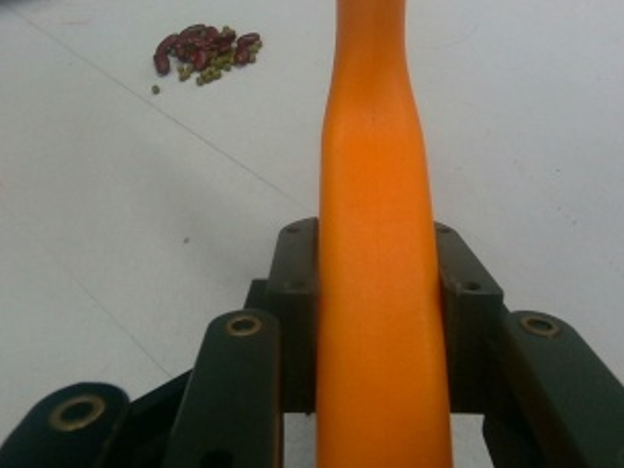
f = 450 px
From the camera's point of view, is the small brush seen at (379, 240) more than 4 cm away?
Yep.
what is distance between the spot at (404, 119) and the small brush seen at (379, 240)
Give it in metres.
0.033 m.
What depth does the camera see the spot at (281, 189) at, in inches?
8.6 in.
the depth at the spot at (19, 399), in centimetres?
17.3 cm.
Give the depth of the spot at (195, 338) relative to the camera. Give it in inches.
7.1 in.
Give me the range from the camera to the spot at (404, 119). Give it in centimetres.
10.3 cm.
